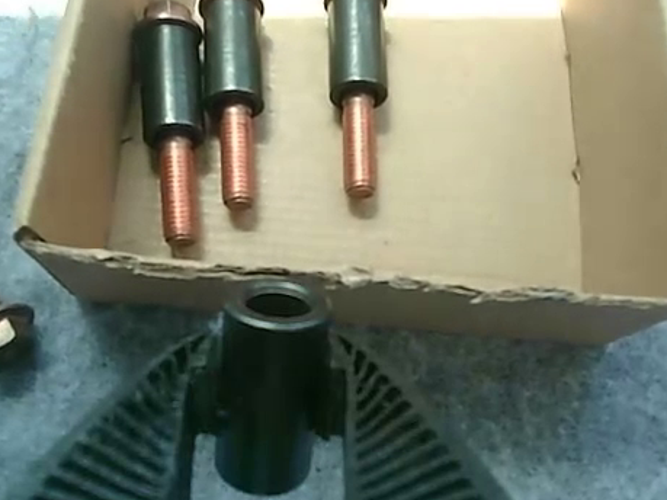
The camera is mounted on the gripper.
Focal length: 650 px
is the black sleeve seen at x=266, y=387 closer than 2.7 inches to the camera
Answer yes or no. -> No
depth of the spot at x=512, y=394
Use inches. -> Estimated at 7.3 inches.
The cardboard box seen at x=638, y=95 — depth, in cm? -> Estimated at 18.1 centimetres.
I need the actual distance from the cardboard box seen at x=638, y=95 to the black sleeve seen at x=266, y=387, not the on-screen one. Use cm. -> Just about 13.4 centimetres.
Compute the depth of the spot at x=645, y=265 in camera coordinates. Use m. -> Estimated at 0.170 metres.
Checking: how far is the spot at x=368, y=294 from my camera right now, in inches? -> Around 5.9 inches.
